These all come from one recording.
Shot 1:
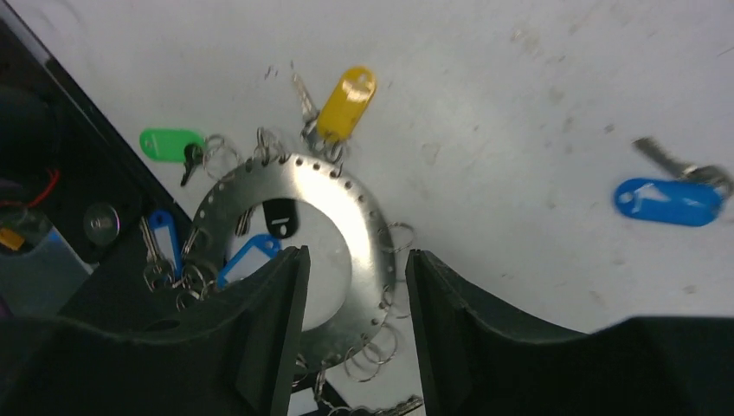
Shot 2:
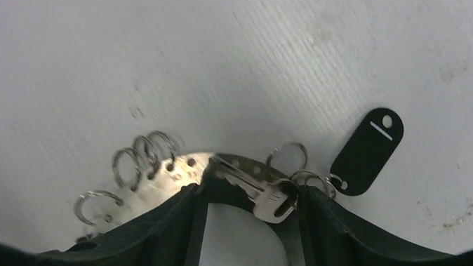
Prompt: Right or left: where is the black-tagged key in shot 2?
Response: Right.

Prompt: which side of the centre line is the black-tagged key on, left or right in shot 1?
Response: Left.

